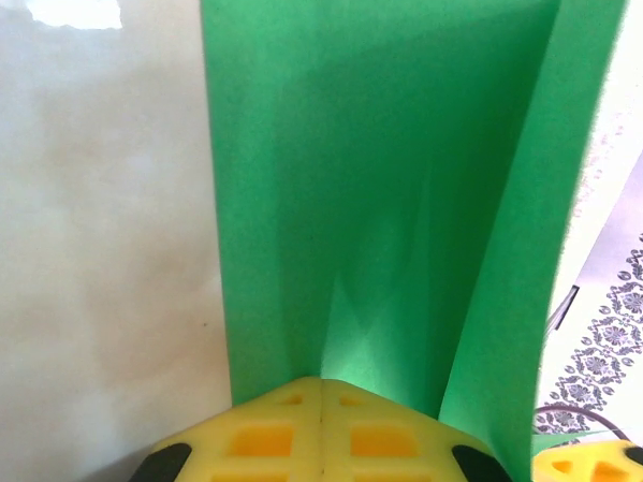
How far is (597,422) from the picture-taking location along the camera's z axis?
0.659 meters

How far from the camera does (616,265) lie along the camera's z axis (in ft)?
1.905

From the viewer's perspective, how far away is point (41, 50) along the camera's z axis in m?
0.034

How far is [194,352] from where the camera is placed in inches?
2.46

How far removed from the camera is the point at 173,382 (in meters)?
0.061

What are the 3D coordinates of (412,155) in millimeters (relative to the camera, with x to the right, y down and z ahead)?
(20, -19, 92)

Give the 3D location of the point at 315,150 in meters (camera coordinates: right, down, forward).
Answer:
(-0.001, -0.015, 0.070)

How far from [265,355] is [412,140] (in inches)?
2.10

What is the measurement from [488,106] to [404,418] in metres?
0.072

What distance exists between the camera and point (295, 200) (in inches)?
2.81

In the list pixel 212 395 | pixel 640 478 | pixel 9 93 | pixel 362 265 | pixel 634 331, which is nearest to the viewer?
pixel 9 93

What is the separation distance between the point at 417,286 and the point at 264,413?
0.175 ft

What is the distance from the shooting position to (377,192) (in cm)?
8.8

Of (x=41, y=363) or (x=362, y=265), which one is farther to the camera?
(x=362, y=265)

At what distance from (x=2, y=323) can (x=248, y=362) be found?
0.134ft

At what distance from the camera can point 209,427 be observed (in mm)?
69

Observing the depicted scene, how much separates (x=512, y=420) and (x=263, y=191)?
0.059m

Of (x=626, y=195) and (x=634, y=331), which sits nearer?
(x=626, y=195)

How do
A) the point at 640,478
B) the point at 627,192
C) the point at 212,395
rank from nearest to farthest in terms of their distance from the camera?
the point at 212,395 → the point at 640,478 → the point at 627,192

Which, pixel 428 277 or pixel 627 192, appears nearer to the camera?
pixel 428 277

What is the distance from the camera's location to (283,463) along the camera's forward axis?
0.195 feet

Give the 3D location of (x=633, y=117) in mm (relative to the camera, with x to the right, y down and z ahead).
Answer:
(236, -93, 318)

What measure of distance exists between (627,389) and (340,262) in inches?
28.54
